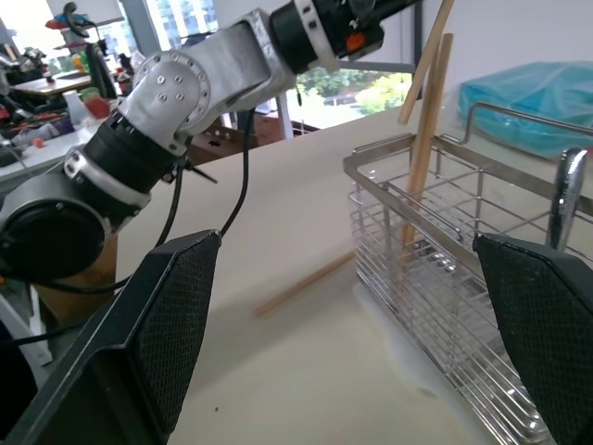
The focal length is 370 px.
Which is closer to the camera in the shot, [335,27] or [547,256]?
[547,256]

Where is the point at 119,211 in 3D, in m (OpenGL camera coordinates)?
(-0.128, 0.007, -0.272)

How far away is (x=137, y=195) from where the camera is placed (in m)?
0.275

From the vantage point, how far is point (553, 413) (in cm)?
7.0

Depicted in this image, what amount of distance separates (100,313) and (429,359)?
283 millimetres

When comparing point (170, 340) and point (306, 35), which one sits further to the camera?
point (306, 35)

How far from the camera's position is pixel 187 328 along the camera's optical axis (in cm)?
7.5

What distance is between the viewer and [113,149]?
0.834 ft

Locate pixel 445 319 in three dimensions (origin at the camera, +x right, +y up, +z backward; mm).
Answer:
(102, -65, -241)

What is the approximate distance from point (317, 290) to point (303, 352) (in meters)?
0.077

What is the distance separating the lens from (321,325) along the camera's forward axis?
0.343m

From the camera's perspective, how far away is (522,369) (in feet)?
0.261

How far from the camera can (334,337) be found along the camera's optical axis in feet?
1.080

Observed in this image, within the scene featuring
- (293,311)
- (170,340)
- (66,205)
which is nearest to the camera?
(170,340)

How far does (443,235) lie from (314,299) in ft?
0.640

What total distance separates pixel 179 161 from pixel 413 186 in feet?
0.631

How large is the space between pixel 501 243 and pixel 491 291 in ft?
0.044

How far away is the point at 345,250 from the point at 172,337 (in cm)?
36.9

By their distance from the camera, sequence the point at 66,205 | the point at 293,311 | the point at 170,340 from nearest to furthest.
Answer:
the point at 170,340
the point at 66,205
the point at 293,311

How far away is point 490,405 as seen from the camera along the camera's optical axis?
23.4 cm

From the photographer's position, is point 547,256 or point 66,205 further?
point 66,205

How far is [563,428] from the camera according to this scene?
0.221 ft

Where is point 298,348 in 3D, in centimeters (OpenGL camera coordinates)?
(0.7, -11.2, -32.4)
